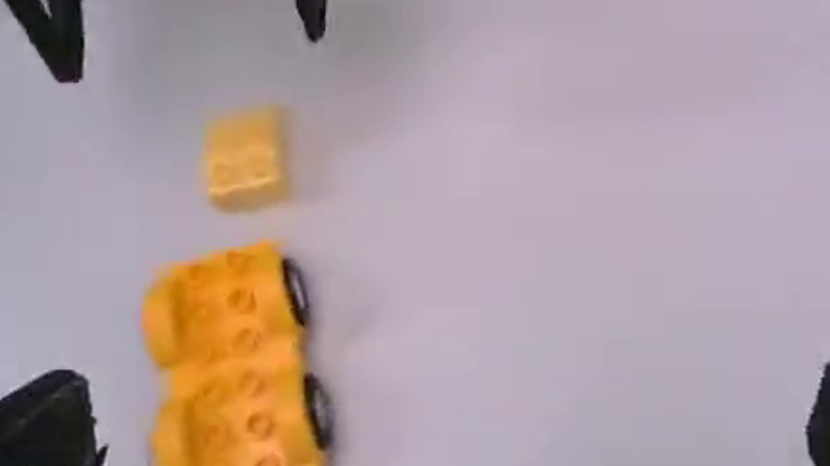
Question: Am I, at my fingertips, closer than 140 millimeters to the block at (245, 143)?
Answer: no

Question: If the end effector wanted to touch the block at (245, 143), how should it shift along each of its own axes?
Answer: left: 92 millimeters, down: 76 millimeters and forward: 225 millimeters

